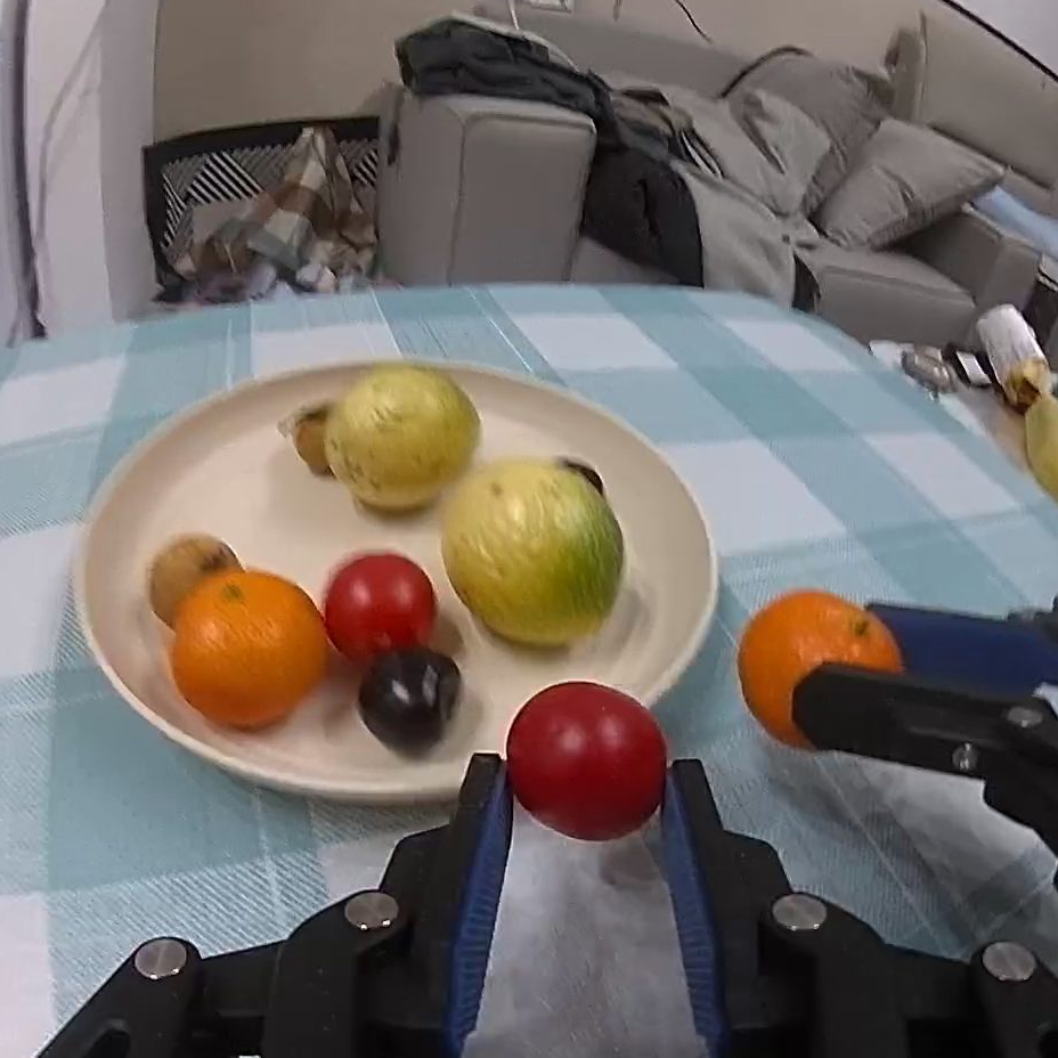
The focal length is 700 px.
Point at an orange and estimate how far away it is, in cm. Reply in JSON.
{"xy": [804, 629], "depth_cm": 15.1}
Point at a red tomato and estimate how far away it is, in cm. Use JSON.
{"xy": [588, 758], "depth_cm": 11.1}
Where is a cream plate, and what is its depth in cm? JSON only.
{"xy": [214, 470], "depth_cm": 22.7}
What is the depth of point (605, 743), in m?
0.113
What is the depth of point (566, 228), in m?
0.877
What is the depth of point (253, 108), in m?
1.097
